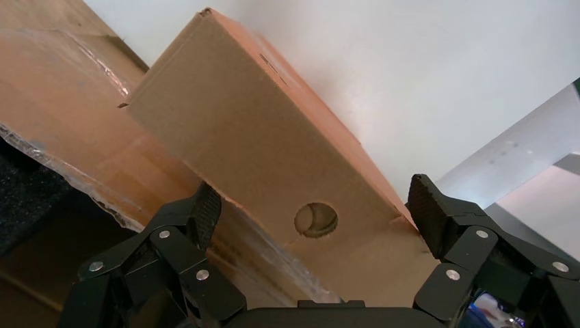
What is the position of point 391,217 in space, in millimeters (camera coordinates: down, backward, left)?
(22, -132, -45)

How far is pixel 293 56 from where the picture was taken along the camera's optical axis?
27.1 cm

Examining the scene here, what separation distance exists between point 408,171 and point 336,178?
9.29 inches

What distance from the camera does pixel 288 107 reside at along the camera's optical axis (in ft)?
0.36

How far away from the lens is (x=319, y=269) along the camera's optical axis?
0.471 feet

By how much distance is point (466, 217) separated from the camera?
116 mm

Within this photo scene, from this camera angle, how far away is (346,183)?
0.12m

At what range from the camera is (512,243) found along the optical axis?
10.1 cm

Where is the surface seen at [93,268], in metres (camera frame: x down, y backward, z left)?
(0.032, -0.092, 0.062)

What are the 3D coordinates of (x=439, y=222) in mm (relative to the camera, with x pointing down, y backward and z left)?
(23, -124, -62)

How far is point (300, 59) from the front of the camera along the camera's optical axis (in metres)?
0.27

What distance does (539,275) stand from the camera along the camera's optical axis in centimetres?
9.1

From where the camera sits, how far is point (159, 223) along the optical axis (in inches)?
4.44
